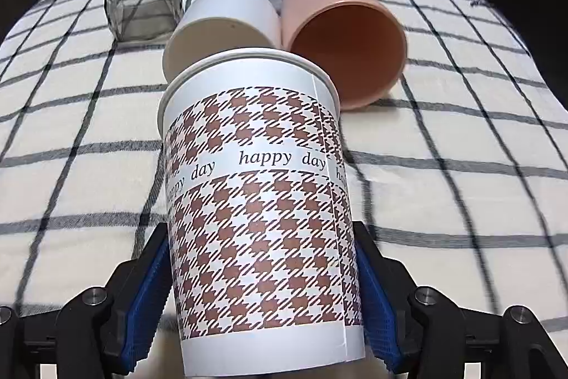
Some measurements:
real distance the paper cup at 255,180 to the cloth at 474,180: 159 mm
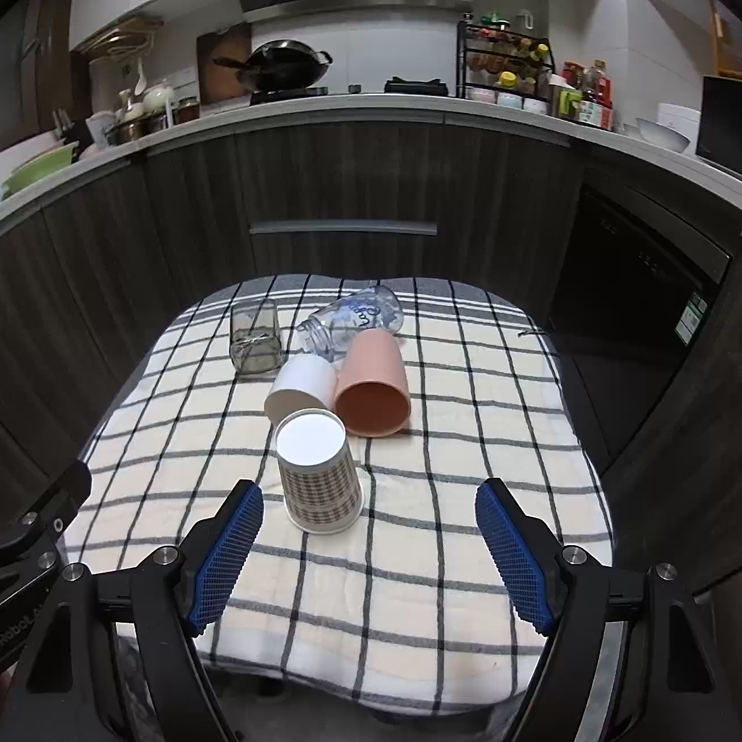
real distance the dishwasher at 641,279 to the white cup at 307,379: 667 mm
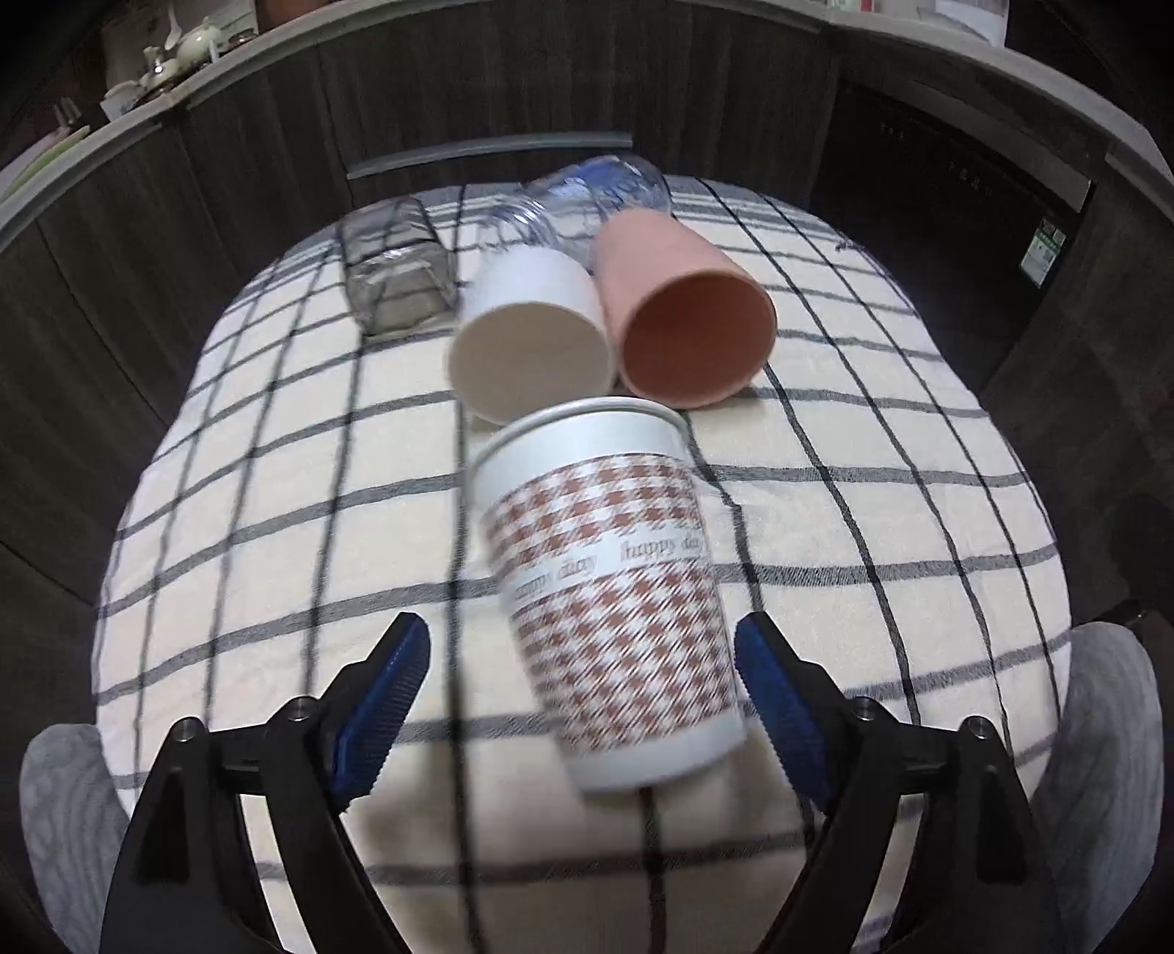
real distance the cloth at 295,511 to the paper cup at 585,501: 153 mm
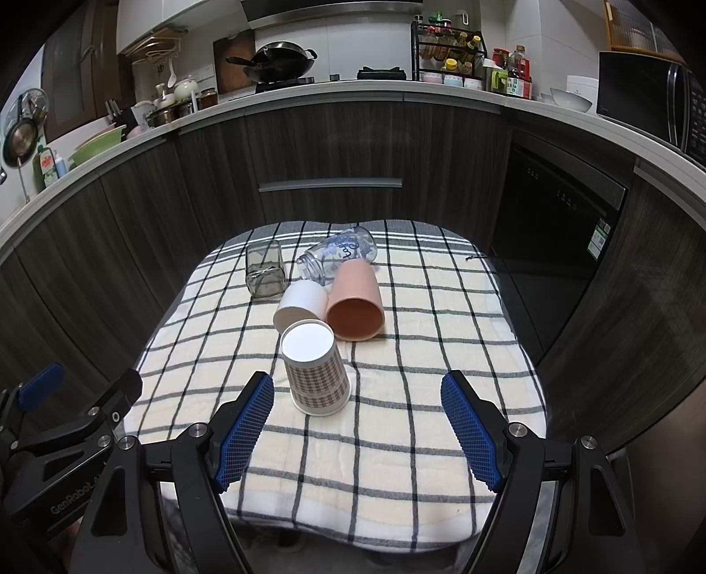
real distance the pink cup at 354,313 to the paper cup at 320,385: 138 mm
